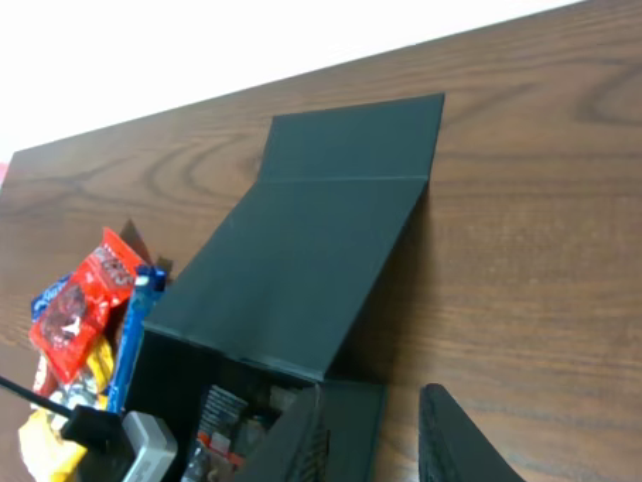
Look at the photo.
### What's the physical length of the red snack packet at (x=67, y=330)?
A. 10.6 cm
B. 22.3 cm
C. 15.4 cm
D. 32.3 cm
C

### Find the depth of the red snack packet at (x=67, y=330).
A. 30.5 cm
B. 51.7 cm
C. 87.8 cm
B

